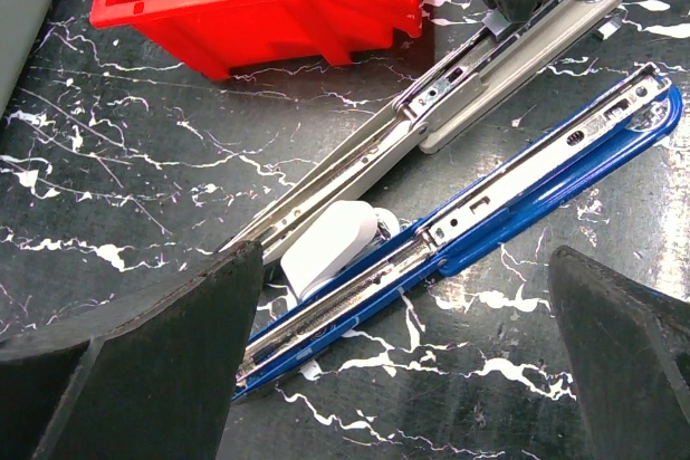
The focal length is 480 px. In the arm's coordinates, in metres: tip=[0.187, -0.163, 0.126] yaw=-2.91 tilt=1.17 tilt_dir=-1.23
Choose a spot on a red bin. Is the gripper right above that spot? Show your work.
Red bin: pixel (267, 19)
Where the gripper would land: (461, 287)
Error right in the picture ≈ -0.095 m
Error up in the picture ≈ 0.144 m
Picture right, in the arm's axes = (cos(yaw), sin(yaw)) = (cos(-2.91), sin(-2.91)) = (-0.973, -0.230)
Picture up, in the arm's axes = (-sin(yaw), cos(yaw)) = (0.230, -0.973)
Move = error right × picture right + error up × picture up = -0.095 × (-0.973, -0.230) + 0.144 × (0.230, -0.973) = (0.126, -0.118) m
Target = tip + move = (0.187, -0.163) + (0.126, -0.118) = (0.313, -0.281) m
Distance to move = √(0.126² + (-0.118)²) = 0.173 m
Lined up (within 0.02 m)? 0.173 ≥ 0.02, so no
